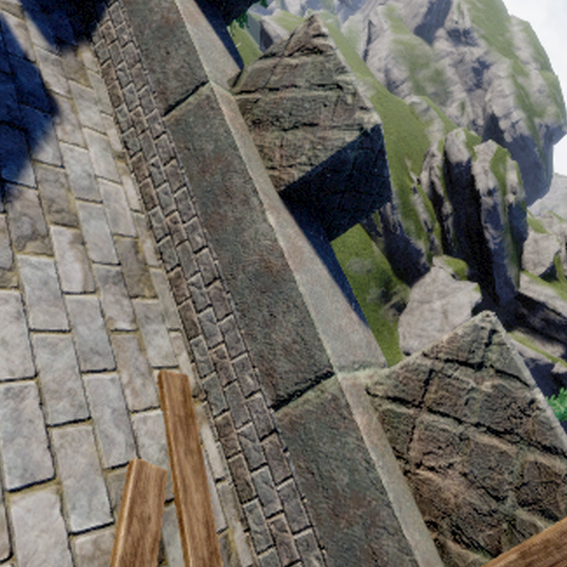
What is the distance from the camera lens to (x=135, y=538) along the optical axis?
3442 millimetres

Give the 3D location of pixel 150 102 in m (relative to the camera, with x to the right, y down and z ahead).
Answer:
(-1.18, -1.67, 5.13)

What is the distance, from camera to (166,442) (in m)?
3.99

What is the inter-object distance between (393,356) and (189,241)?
4779 centimetres

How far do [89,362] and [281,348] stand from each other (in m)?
1.18

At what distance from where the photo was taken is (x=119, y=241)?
4.61 metres

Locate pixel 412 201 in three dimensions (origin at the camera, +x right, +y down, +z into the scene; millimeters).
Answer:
(13221, -8408, 55269)

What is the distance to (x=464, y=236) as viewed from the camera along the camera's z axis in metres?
57.7

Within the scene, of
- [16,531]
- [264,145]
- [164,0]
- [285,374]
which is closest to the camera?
[16,531]

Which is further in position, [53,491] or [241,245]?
[241,245]

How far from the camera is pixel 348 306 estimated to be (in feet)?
15.1

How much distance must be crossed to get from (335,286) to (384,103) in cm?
6311

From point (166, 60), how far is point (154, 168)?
3.40 feet

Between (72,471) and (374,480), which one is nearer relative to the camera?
(72,471)

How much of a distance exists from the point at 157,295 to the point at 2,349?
53.4 inches

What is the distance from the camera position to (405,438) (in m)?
3.89

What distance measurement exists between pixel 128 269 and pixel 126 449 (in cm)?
136

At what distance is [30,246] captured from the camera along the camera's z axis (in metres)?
3.93

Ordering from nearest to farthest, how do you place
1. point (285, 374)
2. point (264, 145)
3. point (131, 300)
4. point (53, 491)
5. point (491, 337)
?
point (53, 491)
point (491, 337)
point (285, 374)
point (131, 300)
point (264, 145)

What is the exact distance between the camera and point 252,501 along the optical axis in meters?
4.13

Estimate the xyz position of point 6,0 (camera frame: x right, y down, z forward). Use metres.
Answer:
(-2.39, -2.50, 5.00)

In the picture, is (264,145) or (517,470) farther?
(264,145)

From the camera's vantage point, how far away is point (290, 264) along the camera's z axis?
4.16 m
